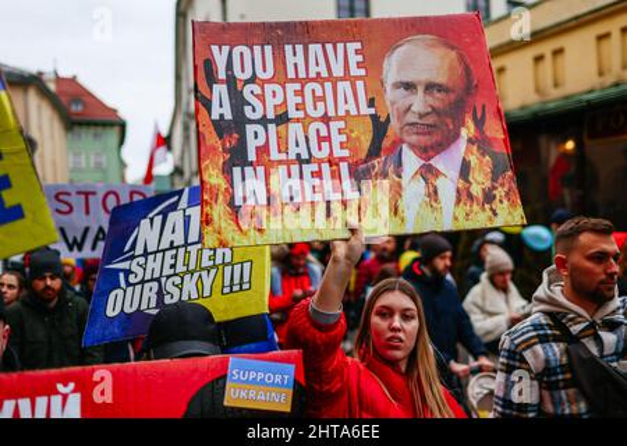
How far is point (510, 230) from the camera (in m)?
13.53
